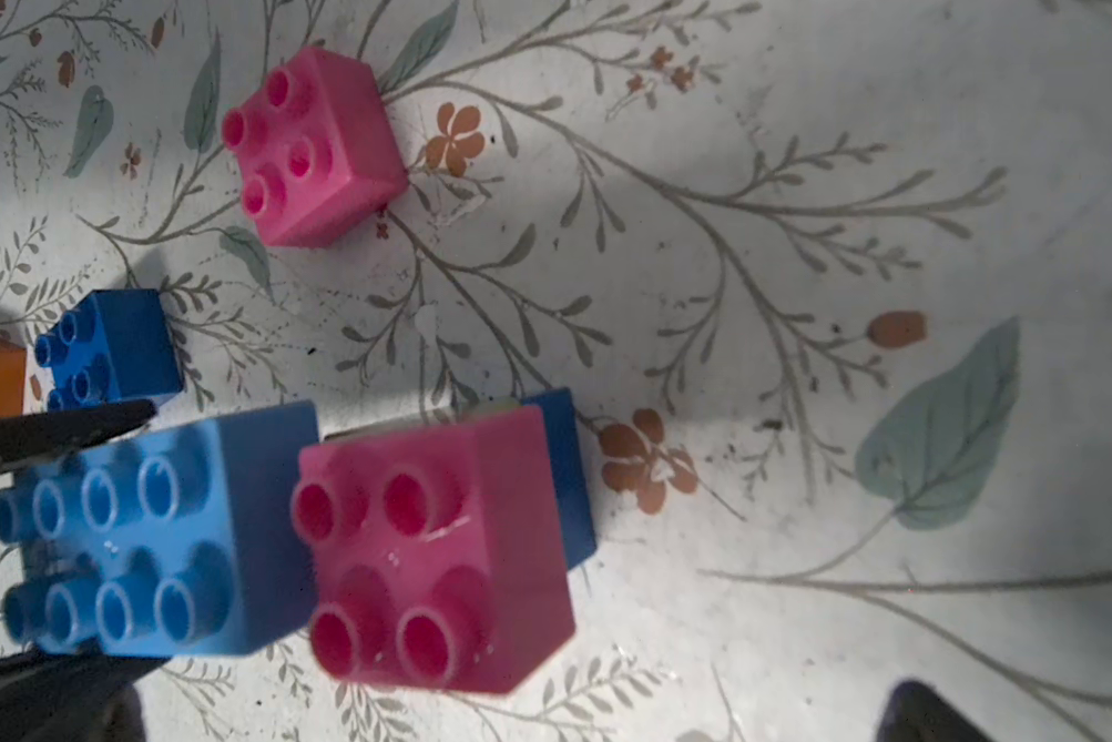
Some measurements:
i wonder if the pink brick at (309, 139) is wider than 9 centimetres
no
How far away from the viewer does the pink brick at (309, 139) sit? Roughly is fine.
approximately 16 centimetres
